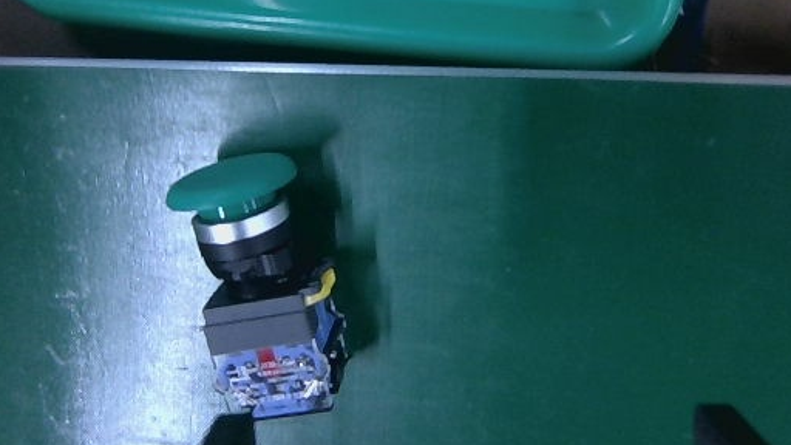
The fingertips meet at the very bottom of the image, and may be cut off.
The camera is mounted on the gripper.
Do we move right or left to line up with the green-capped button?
left
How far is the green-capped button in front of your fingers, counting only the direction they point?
~44 millimetres
